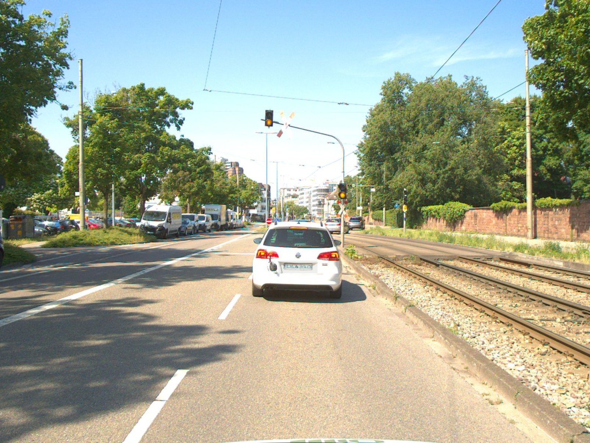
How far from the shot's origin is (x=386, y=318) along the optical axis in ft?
30.5

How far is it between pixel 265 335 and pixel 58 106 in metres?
21.3

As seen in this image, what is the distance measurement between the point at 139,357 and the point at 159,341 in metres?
0.85

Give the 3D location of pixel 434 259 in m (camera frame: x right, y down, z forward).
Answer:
(5.26, 1.38, 22.36)

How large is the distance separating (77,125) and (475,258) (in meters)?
27.9

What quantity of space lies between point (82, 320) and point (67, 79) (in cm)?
1745

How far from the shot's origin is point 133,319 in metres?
8.75

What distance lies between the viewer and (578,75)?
21.4 metres

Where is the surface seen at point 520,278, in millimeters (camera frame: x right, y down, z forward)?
(5758, 1376, 15075)

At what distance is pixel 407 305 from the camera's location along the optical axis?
10.2m

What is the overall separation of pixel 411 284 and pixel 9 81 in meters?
15.3

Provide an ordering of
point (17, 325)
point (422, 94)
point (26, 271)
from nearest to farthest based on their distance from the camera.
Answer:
point (17, 325), point (26, 271), point (422, 94)

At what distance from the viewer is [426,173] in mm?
66949

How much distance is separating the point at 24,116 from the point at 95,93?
19686 millimetres

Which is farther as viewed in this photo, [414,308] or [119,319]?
[414,308]

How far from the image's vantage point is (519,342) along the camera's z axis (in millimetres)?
7601

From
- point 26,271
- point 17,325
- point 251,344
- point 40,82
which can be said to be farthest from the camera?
point 40,82

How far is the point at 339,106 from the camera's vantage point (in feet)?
79.1

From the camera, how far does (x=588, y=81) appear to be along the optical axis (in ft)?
69.7

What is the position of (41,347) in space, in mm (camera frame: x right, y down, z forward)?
(-2926, 1391, 6938)

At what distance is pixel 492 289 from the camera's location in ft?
43.1

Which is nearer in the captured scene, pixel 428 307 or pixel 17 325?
pixel 17 325

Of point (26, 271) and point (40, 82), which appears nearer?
point (26, 271)
